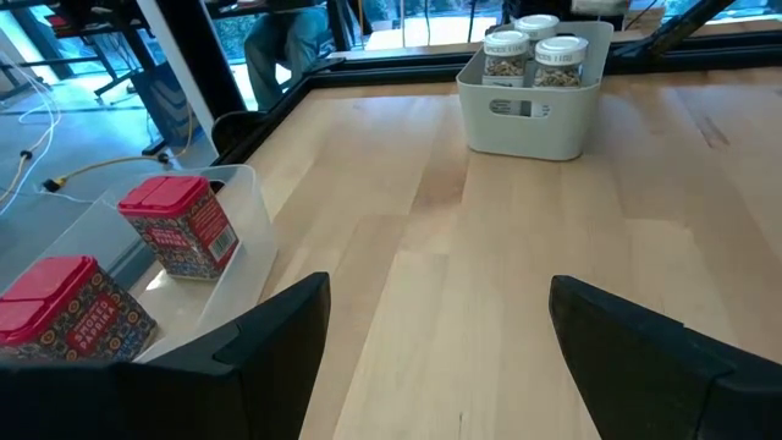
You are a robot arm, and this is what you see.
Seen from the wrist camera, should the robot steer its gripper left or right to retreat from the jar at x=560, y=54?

left

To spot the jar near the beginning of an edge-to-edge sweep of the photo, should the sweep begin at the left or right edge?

right

